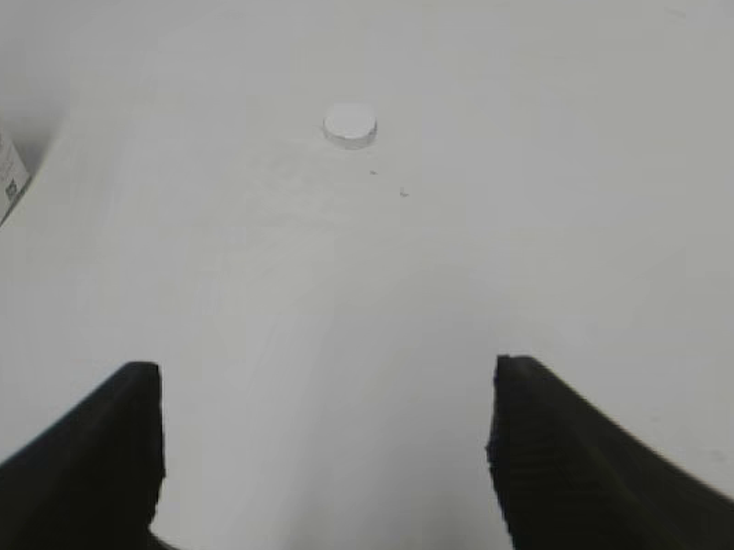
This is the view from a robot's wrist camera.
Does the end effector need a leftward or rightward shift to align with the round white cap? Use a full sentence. To line up with the round white cap, the gripper must shift right.
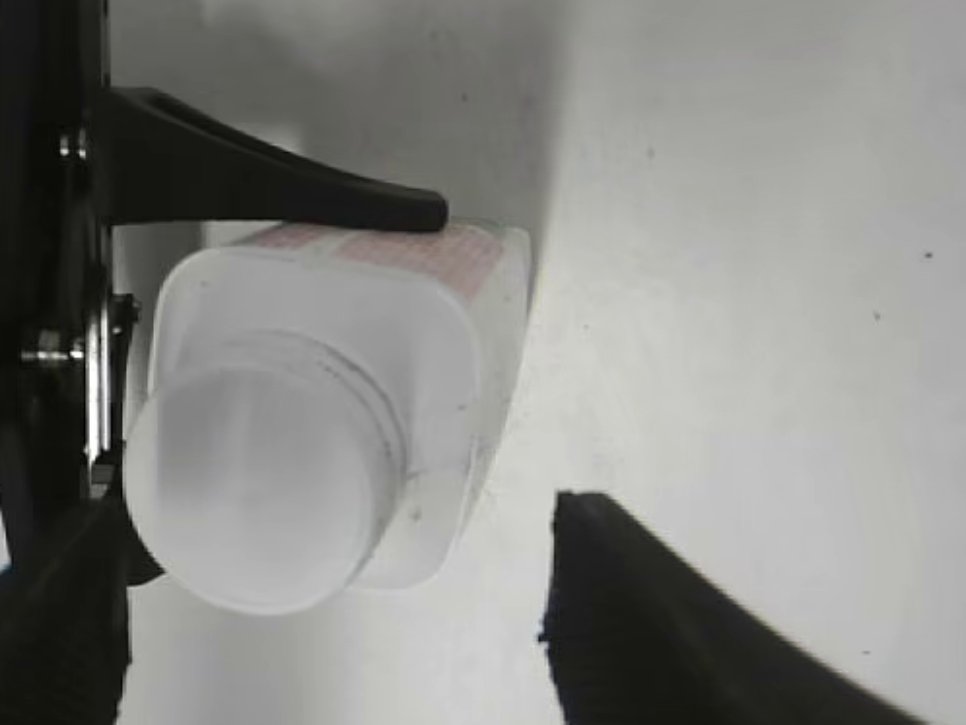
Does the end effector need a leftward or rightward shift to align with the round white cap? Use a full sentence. To line up with the round white cap, the gripper must shift left.
